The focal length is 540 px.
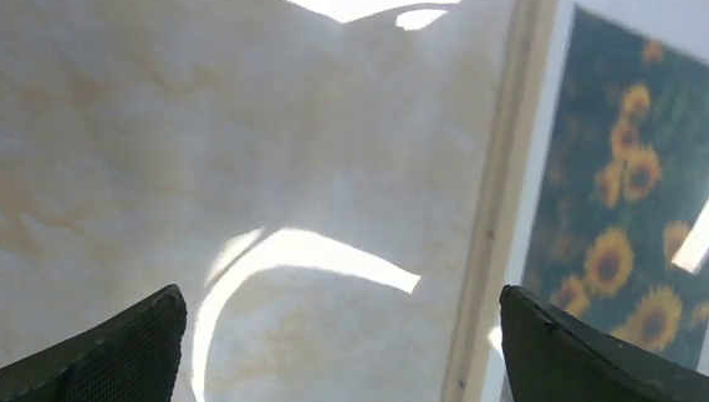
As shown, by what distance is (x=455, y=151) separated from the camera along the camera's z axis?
1.133ft

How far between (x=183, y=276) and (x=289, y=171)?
0.079 metres

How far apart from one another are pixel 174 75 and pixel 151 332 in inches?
6.88

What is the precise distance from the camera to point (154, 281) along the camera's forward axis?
0.267 metres

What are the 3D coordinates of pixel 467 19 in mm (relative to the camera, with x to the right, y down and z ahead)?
(69, -111, 337)

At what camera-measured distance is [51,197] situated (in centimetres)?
24.1

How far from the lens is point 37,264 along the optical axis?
241mm

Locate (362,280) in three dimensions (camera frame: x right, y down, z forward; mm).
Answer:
(5, 48, 324)

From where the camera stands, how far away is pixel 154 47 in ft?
0.838

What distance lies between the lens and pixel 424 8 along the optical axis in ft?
1.058

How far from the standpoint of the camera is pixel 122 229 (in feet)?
0.844

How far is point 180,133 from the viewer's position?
0.871ft

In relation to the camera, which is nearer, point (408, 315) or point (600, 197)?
point (408, 315)

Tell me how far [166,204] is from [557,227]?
0.276 m

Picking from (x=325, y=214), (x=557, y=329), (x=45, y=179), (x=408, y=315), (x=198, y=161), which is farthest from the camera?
(x=408, y=315)

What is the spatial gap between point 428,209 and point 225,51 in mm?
154

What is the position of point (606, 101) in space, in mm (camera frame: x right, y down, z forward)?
(186, -73, 404)

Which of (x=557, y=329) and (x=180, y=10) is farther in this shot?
(x=180, y=10)

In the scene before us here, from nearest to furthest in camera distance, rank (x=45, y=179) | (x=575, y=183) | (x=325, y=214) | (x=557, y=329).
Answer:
(x=557, y=329)
(x=45, y=179)
(x=325, y=214)
(x=575, y=183)

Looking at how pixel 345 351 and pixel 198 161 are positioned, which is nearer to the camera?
pixel 198 161

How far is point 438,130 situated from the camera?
0.337 meters

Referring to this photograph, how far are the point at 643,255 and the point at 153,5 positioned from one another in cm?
41.0

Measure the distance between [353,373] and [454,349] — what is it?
3.07 inches
